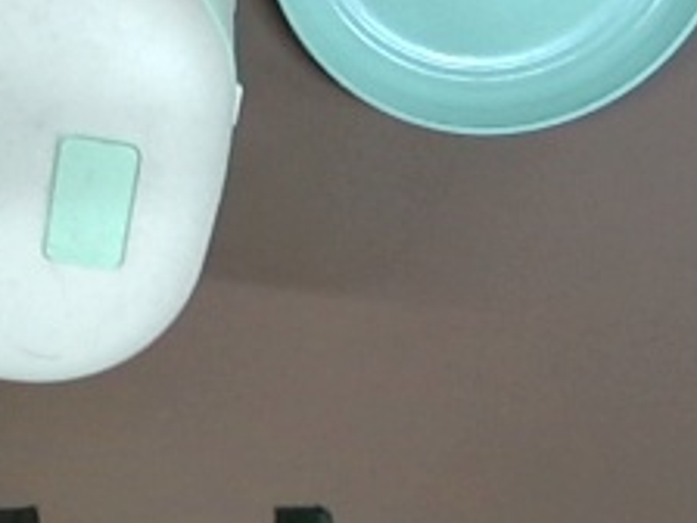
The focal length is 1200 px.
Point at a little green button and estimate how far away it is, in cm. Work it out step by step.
Location: (88, 207)
Opposite edges: (51, 197), (131, 208)
Span in pixels = √((131 − 51)² + (208 − 197)²) = 81 px
True span ≈ 2.5 cm
Depth = focal length × true span / span in pixels = 1200 × 2.5 / 81 = 37.0 cm
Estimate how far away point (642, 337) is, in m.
0.59
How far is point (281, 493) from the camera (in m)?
0.63
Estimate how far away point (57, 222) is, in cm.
37.4
